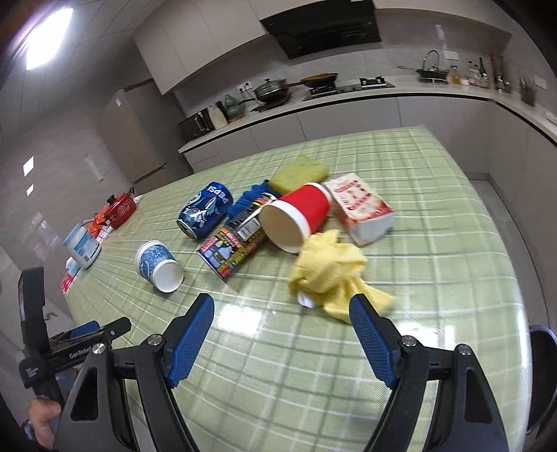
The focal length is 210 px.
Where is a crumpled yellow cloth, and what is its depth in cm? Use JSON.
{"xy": [331, 275], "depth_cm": 17.8}
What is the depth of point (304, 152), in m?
0.50
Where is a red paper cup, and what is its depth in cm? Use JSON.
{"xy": [296, 217], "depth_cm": 23.2}
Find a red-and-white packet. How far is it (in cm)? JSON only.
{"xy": [362, 207], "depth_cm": 24.7}
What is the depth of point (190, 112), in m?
2.18
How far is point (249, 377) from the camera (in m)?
0.18
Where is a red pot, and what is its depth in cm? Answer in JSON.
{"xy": [120, 210], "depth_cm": 73.0}
